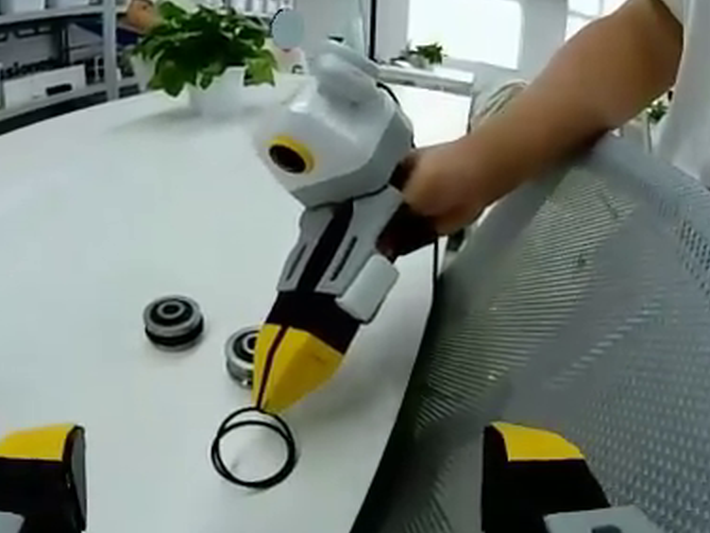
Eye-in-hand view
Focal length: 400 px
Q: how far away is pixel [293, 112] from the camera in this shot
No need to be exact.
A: 19 cm.
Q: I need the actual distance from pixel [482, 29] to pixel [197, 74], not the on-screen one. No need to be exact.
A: 534 cm.
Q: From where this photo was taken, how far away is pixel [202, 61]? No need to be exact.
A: 79 cm.
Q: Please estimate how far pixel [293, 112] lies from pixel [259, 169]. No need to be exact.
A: 41 cm.
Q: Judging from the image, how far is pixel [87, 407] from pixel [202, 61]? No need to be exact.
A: 84 cm.
